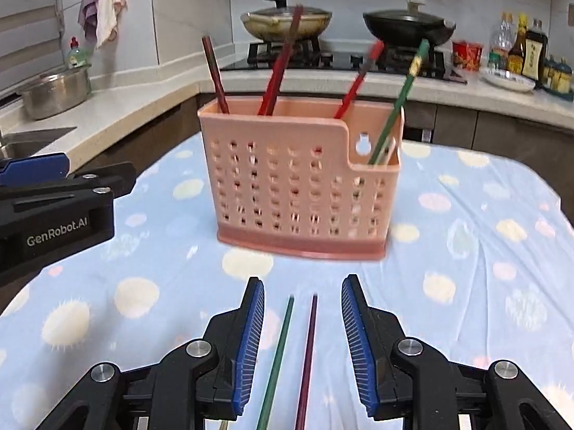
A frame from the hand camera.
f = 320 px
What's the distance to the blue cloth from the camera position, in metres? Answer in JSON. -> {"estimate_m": 0.300}
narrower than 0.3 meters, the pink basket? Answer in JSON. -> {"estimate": true}
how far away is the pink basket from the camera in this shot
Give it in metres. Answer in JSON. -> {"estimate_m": 0.288}
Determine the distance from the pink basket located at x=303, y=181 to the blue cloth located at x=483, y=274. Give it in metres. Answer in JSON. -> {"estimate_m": 0.214}
